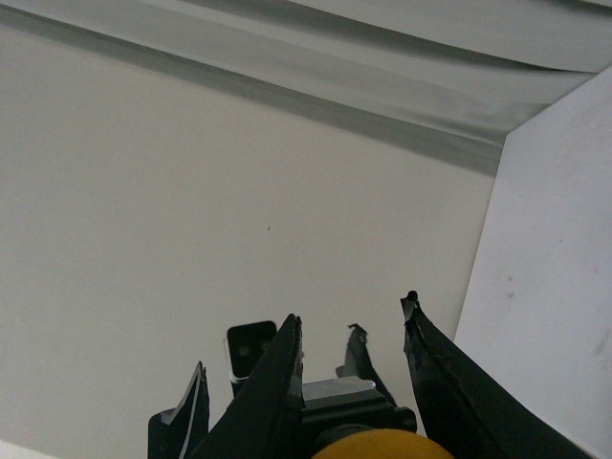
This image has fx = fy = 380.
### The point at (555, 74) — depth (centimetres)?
55.6 centimetres

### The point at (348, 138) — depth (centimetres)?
77.9 centimetres

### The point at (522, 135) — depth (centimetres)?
72.9 centimetres

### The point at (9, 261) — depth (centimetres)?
78.2 centimetres

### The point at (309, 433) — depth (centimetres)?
8.7 centimetres

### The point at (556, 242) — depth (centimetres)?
54.0 centimetres

